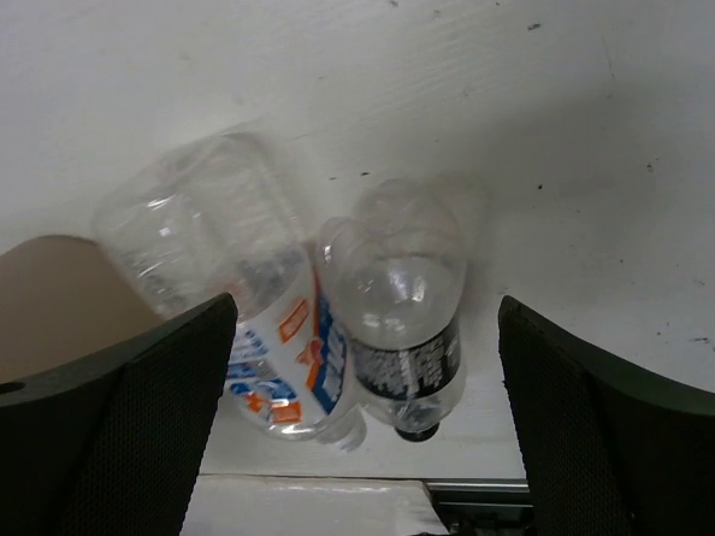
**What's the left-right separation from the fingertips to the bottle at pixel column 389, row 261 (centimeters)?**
right by 0.8 cm

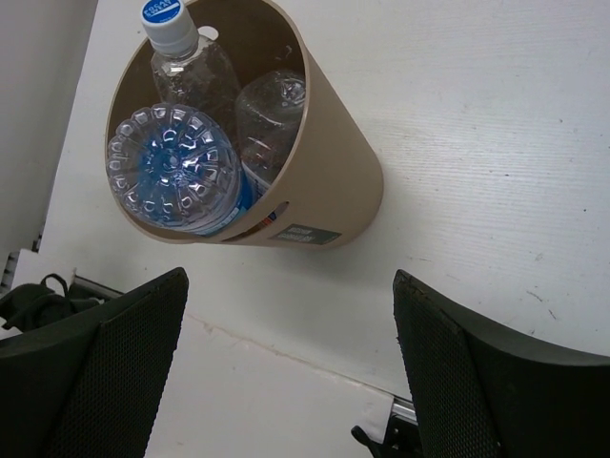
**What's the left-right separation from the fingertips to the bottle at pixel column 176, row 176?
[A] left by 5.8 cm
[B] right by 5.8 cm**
A

